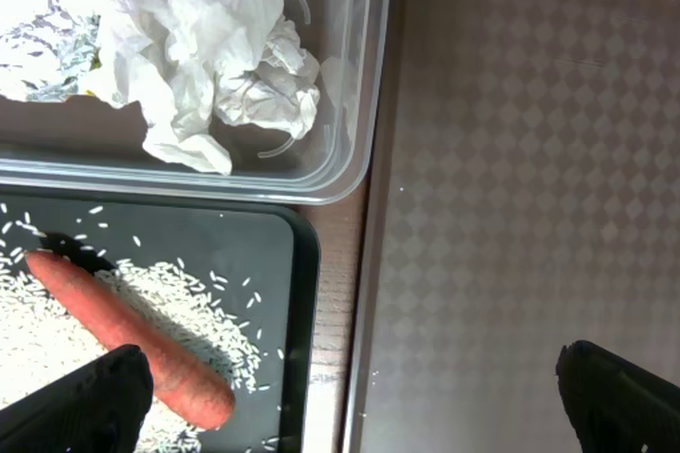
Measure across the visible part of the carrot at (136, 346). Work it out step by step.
Real span ≈ 13.0 cm
Edge pixels: (27, 262), (228, 417)
Apparent span = √((228 - 27)² + (417 - 262)²) = 254 px
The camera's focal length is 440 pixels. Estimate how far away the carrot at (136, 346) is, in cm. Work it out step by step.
Depth = focal length × real span / apparent span = 440 × 13.0 / 254 = 22.5 cm
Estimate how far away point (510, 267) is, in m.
0.286
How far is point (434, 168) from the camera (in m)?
0.267
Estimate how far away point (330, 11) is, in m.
0.243
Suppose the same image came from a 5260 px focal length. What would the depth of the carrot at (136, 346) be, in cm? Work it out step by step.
Depth = focal length × real span / apparent span = 5260 × 13.0 / 254 = 269.2 cm
